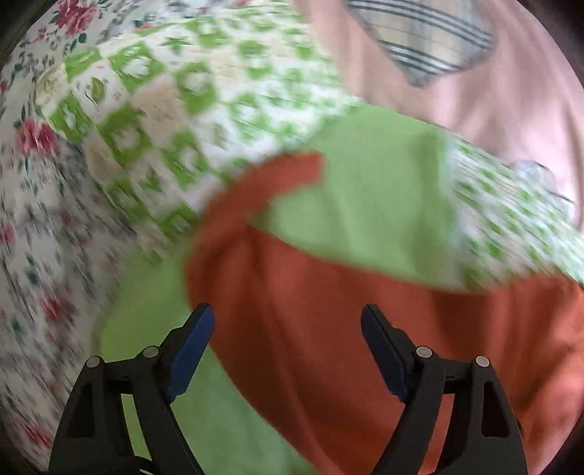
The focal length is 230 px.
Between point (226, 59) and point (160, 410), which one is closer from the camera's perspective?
point (160, 410)

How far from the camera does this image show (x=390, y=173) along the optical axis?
0.766 ft

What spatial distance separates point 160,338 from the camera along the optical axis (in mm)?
155

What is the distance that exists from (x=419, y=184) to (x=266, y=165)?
175 mm

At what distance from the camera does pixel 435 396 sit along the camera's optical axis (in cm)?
4.8

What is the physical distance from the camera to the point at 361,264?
7.45 inches

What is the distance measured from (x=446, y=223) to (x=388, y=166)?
9.7 cm

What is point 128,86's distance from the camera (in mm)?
120

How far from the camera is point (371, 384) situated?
0.13 meters

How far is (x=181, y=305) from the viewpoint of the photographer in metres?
0.17

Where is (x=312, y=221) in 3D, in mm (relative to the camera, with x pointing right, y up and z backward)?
(24, 23, -214)

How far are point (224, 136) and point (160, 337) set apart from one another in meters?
0.20

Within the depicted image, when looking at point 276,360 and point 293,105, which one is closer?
point 276,360

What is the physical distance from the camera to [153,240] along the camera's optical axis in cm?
20.4

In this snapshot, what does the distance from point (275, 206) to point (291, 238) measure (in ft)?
0.13

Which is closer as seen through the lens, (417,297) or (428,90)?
(417,297)

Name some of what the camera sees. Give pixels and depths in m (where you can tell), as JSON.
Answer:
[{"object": "plain light-green cloth", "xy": [365, 218], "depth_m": 0.211}, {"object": "floral sheet", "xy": [33, 238]}]

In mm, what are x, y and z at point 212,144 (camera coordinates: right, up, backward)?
(-75, 101, -202)
